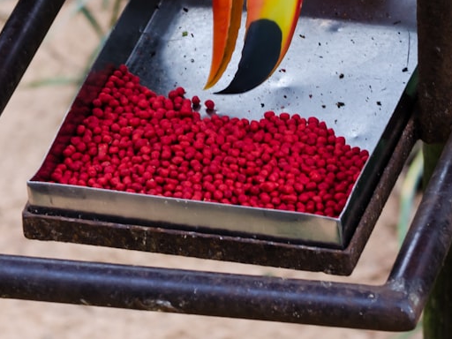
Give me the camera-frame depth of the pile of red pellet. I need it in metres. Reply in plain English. The distance from the camera to the pile of red pellet comes out to 1.069 m.
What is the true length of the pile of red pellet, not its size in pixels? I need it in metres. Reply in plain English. The true length of the pile of red pellet, not its pixel size, is 0.172 m.
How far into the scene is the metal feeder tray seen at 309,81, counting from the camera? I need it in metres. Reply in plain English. The metal feeder tray seen at 309,81 appears at a camera distance of 1.141 m.
